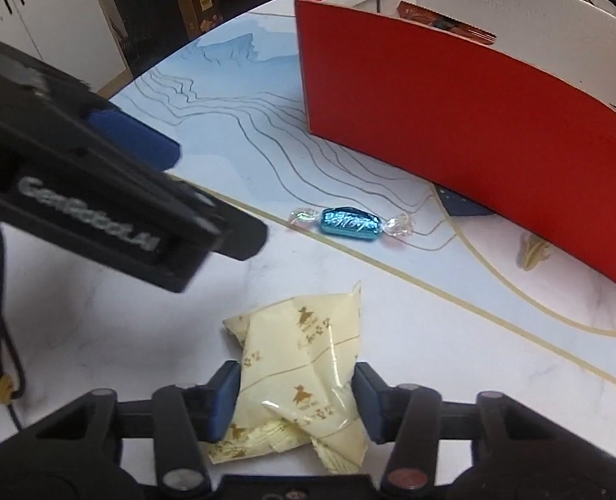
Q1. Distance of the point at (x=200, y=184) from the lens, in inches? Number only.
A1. 10.0

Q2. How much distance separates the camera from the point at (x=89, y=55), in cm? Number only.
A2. 154.9

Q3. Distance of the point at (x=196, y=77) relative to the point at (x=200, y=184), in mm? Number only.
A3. 161

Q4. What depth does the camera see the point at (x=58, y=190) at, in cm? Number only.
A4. 7.0

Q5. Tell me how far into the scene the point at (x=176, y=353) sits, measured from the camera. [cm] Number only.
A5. 18.7

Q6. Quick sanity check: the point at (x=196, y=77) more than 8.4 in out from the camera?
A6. yes

